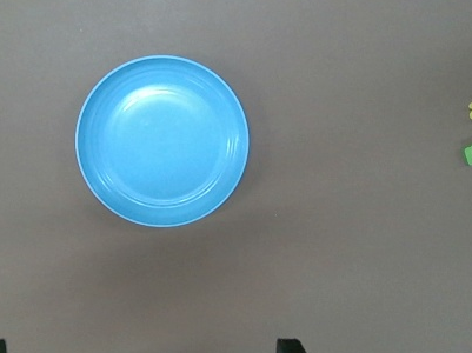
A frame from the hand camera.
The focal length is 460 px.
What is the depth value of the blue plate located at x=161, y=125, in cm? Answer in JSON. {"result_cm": 53.3}
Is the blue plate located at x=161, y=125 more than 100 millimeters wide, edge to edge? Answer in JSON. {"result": true}
